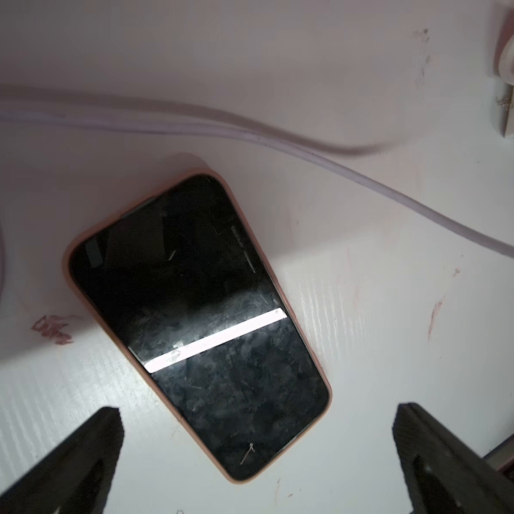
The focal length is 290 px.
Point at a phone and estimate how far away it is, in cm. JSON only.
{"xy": [168, 270], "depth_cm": 12.6}
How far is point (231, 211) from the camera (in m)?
0.131
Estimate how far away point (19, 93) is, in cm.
10.5
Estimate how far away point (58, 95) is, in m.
0.110
